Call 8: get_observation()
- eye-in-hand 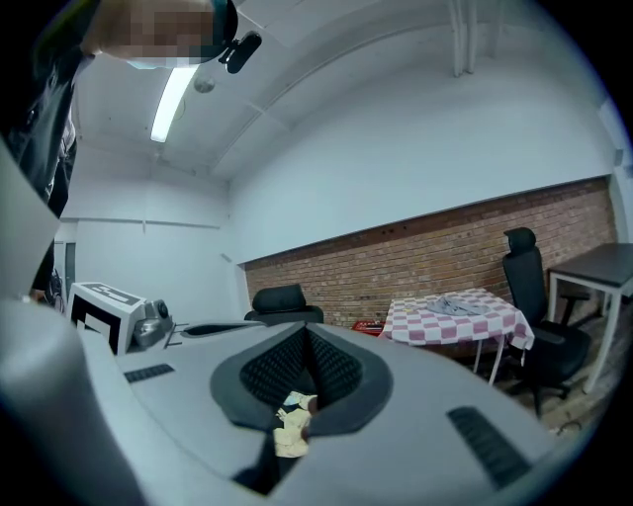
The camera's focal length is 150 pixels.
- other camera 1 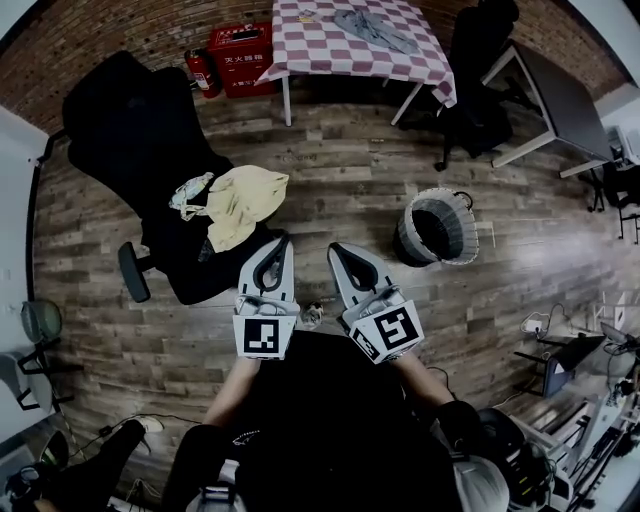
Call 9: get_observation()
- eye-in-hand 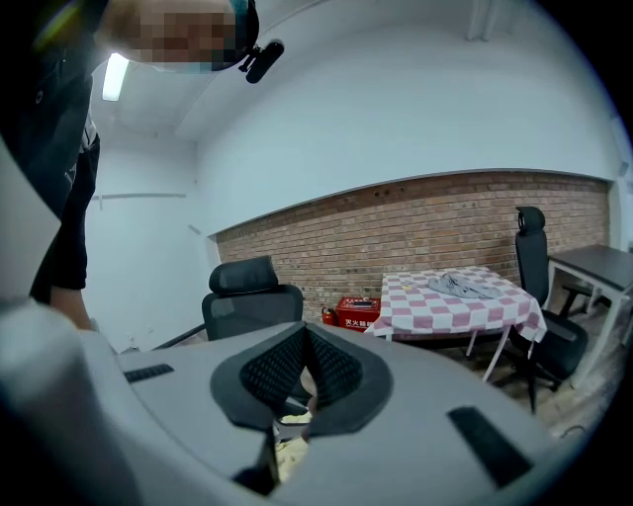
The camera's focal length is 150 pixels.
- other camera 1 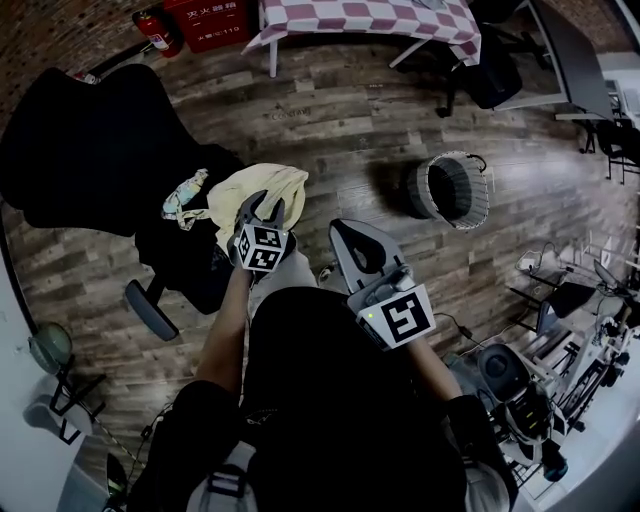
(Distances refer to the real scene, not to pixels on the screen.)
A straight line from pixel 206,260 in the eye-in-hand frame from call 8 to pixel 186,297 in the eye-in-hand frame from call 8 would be 0.646 metres long.
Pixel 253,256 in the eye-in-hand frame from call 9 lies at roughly 1.745 metres from the camera.
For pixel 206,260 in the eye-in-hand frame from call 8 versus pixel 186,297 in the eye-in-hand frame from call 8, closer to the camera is pixel 186,297 in the eye-in-hand frame from call 8.
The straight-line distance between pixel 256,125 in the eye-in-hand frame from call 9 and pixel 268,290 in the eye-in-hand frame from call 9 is 1.618 metres.
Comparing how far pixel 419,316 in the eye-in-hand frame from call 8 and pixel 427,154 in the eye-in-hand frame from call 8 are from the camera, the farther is pixel 427,154 in the eye-in-hand frame from call 8.
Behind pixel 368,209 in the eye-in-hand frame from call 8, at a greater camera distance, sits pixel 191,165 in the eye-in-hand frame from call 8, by 0.784 metres.
